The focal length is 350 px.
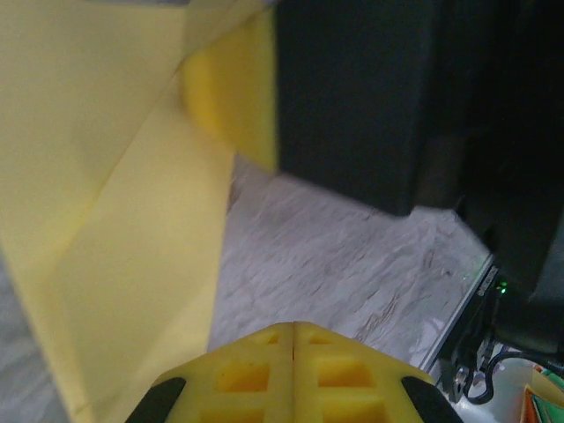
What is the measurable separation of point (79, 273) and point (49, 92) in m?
0.046

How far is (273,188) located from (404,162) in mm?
63

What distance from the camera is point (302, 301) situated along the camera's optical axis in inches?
6.07

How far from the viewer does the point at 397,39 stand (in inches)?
2.61

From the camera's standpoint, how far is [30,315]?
0.276 ft

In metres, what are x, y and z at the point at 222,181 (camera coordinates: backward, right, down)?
(-0.116, -0.021, -0.010)

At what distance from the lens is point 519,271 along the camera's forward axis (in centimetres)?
6.8

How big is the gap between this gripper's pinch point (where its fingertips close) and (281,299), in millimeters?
52

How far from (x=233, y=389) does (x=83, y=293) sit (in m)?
0.050

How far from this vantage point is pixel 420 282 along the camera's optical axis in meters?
0.238

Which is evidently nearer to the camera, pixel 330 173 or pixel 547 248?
pixel 547 248

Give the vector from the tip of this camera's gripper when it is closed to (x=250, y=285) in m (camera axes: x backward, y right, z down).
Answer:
(-0.039, -0.015, -0.007)

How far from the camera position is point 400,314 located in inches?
8.80

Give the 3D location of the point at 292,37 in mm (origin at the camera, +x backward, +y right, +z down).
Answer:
(-69, 1, -35)

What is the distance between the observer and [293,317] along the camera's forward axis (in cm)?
15.2

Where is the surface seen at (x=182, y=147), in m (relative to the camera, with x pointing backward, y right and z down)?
(-0.105, -0.031, -0.020)

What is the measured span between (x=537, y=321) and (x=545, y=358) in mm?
31

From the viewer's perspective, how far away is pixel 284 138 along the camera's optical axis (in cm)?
7.9

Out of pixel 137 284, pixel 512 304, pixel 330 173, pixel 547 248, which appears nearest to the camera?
pixel 547 248

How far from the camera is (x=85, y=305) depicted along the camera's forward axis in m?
0.092

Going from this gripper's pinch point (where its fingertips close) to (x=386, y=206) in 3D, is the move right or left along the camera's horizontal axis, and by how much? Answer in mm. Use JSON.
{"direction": "right", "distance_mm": 23}

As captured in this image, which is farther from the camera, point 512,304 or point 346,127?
point 512,304

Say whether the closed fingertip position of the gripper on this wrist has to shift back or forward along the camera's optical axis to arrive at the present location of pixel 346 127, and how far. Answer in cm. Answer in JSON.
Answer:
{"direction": "back", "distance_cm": 1.7}

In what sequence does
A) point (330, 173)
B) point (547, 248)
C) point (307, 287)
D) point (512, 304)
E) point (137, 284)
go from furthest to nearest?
point (512, 304)
point (307, 287)
point (137, 284)
point (330, 173)
point (547, 248)

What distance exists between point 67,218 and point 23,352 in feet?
0.113

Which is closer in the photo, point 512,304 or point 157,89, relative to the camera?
point 157,89

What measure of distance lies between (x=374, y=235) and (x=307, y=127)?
0.122m
